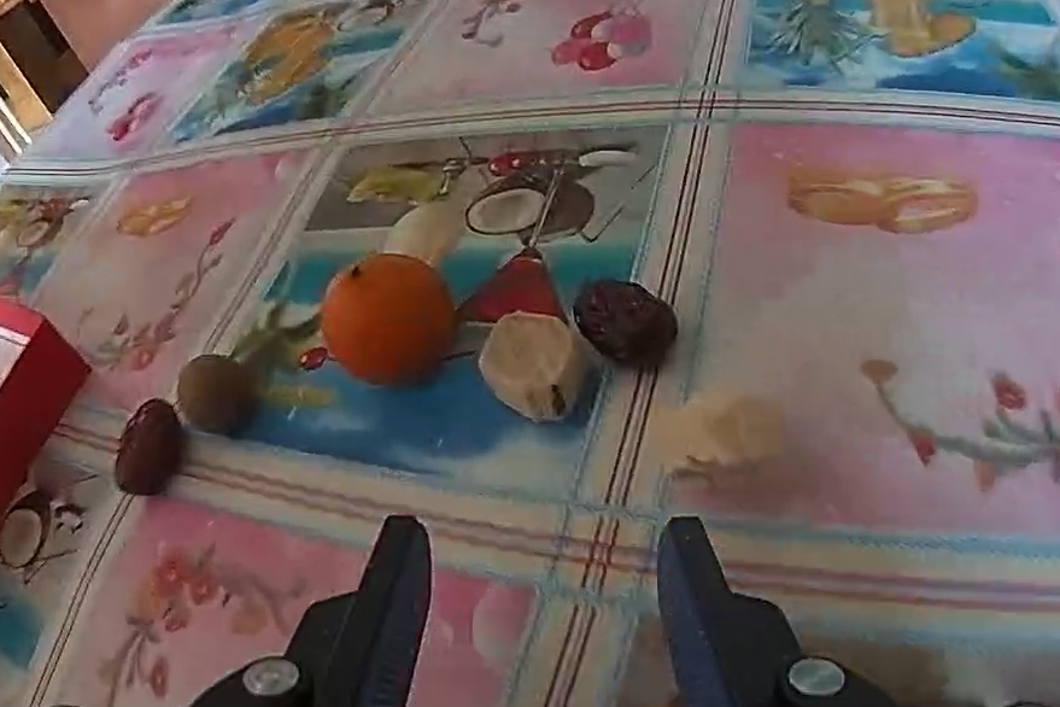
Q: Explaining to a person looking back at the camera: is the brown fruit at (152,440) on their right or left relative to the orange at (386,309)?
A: right
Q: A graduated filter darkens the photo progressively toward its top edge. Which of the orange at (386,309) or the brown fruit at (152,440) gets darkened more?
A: the orange
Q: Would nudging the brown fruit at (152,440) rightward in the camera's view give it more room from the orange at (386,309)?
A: no
